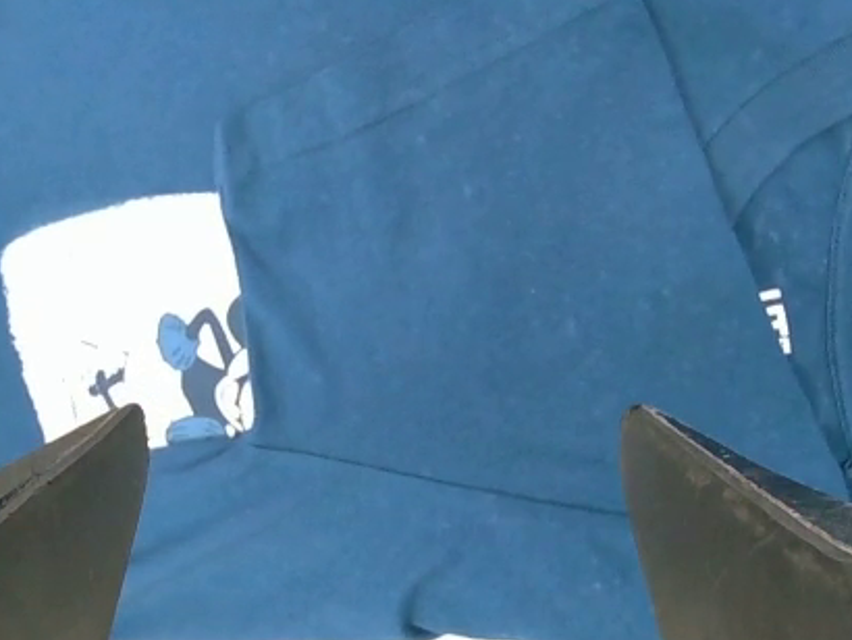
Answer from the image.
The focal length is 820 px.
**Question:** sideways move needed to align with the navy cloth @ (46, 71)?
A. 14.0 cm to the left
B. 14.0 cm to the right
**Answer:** A.

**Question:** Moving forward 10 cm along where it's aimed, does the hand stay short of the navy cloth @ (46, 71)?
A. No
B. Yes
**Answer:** B.

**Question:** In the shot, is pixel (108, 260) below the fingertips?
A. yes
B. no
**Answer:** B.

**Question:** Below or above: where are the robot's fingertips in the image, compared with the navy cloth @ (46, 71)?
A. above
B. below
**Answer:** B.

